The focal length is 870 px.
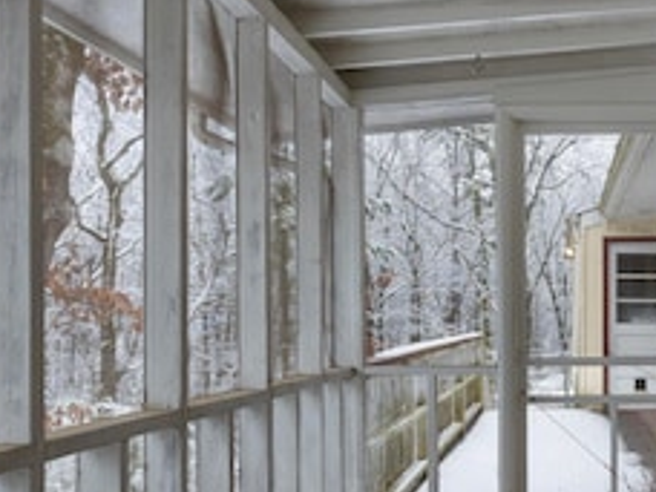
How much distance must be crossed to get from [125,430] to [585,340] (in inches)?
98.7

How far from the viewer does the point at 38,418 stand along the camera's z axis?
178cm

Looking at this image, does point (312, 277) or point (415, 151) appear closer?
point (312, 277)

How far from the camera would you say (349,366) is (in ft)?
12.8

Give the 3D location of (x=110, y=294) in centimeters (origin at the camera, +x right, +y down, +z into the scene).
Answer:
(-47, 12, 221)

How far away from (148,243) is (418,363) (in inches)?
77.8

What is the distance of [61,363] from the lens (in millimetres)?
2023

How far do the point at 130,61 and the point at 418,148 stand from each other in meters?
2.09

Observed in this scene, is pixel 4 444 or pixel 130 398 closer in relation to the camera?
pixel 4 444

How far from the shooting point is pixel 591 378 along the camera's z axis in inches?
148

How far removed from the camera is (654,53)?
12.4ft

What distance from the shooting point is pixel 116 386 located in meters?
2.22

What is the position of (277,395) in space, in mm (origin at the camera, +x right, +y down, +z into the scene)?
(-148, 518, 3087)

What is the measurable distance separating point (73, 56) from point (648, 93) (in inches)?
97.6

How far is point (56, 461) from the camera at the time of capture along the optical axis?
201 cm

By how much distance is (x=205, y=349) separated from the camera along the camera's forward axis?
270cm

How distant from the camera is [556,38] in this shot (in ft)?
11.9

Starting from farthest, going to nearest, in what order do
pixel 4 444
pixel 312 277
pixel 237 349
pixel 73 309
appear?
1. pixel 312 277
2. pixel 237 349
3. pixel 73 309
4. pixel 4 444

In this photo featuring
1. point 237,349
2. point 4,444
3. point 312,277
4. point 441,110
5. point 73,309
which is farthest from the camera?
point 441,110

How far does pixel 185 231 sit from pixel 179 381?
37 cm

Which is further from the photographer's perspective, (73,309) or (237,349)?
(237,349)

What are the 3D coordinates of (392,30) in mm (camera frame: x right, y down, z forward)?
(272, -824, 3443)

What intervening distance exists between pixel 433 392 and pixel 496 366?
0.32m
